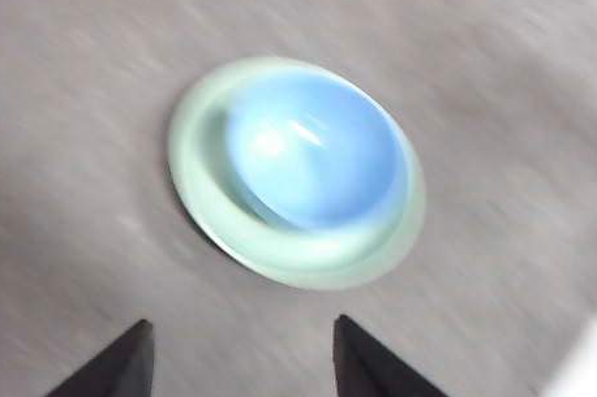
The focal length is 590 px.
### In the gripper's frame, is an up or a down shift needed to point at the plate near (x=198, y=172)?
It's down.

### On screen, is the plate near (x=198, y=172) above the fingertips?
Yes.

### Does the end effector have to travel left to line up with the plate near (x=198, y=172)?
yes

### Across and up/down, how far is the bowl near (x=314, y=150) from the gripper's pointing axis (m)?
You'd move 0.056 m right and 0.067 m down.

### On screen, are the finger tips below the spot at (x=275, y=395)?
No.

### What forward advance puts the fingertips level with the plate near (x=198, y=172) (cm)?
The plate near (x=198, y=172): 32.1 cm.

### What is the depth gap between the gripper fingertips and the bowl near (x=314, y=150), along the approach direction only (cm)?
36.7 cm or so.

